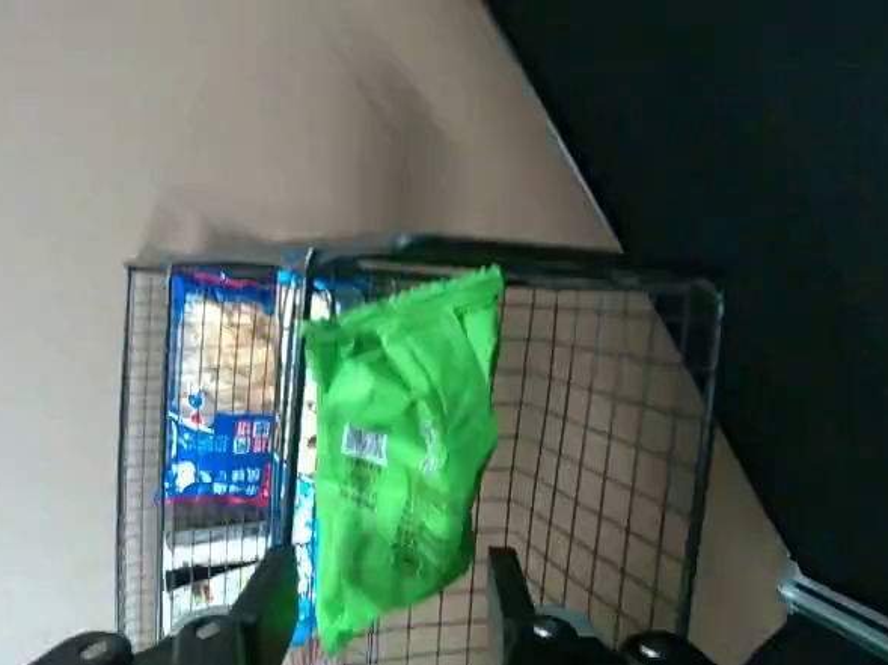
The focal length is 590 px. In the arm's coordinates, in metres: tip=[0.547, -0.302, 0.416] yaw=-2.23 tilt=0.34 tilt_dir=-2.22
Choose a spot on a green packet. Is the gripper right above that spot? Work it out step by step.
Green packet: at (403, 365)
Where the gripper would land: (381, 548)
Gap right in the picture ≈ 0.004 m
Gap up in the picture ≈ 0.054 m
Picture right, in the arm's axes = (cos(yaw), sin(yaw)) = (cos(-2.23), sin(-2.23)) = (-0.612, -0.790)
Picture up, in the arm's axes = (-sin(yaw), cos(yaw)) = (0.790, -0.612)
Move = gap right × picture right + gap up × picture up = 0.004 × (-0.612, -0.790) + 0.054 × (0.790, -0.612) = (0.040, -0.036) m
Goal = tip + move = (0.547, -0.302) + (0.040, -0.036) = (0.587, -0.338) m
Length of the move = √(0.040² + (-0.036)²) = 0.054 m
Lined up (within 0.02 m)? 0.054 ≥ 0.02, so no
